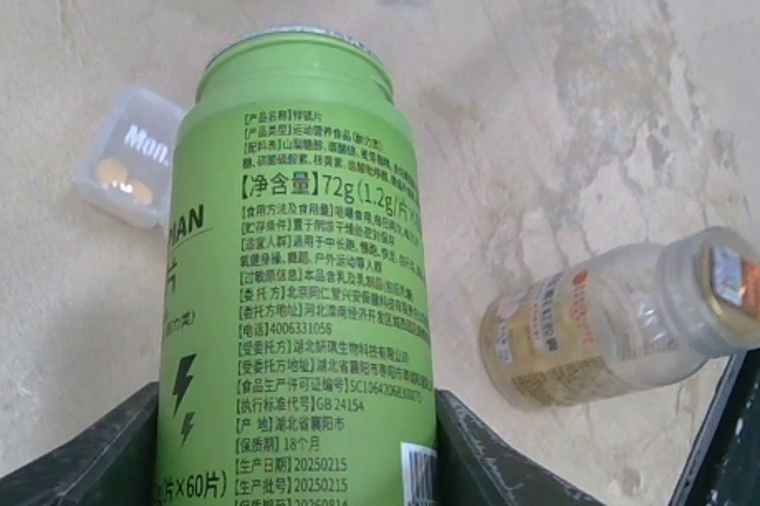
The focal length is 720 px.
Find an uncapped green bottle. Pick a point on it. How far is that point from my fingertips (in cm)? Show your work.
Where the fingertips would meet: at (303, 402), depth ≈ 14.8 cm
Uncapped green bottle: at (298, 298), depth ≈ 11.3 cm
Forward = object depth − fingertip depth = 11.3 − 14.8 = -3.5 cm
Right of the fingertips ≈ 0.1 cm
Down from the fingertips ≈ -2.2 cm
Straight-line distance = √(forward² + right² + down²) = √((-3.5)² + 0.1² + (-2.2)²) = 4.1 cm
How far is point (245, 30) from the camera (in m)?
0.279
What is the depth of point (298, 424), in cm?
10.5
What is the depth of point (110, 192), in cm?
21.2
